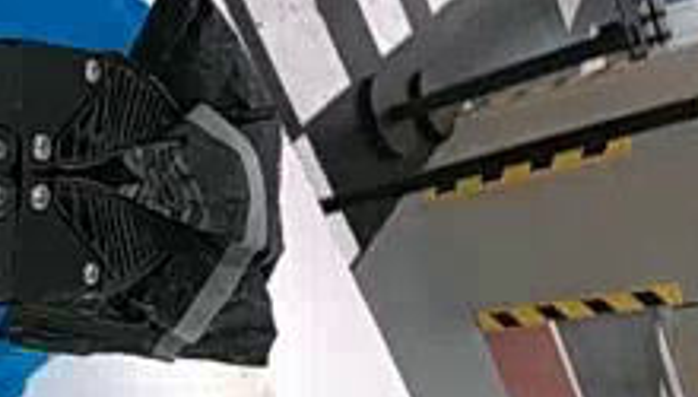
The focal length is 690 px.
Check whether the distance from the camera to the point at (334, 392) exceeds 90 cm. no
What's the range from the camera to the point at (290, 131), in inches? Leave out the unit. 78.3
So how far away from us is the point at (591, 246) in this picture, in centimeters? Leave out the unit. 248.0
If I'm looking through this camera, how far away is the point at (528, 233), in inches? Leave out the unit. 100.6
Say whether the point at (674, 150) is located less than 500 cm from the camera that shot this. yes
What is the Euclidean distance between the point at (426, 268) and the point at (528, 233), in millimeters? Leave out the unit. 406
